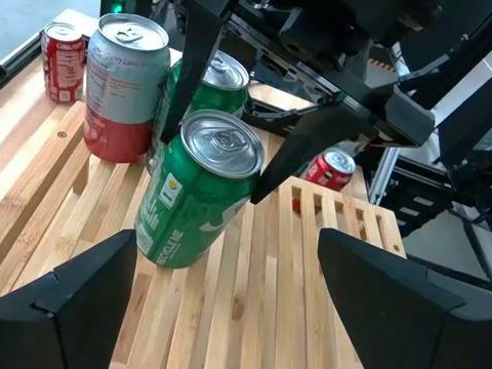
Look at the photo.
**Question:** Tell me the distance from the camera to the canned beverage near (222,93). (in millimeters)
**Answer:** Estimated at 243 millimeters.

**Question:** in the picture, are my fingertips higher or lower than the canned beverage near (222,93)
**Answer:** The fingertips are lower in the picture.

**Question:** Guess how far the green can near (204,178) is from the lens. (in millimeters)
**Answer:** Roughly 191 millimeters from the viewpoint.

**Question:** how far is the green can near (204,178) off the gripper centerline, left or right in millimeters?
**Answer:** 8 millimeters left or so.

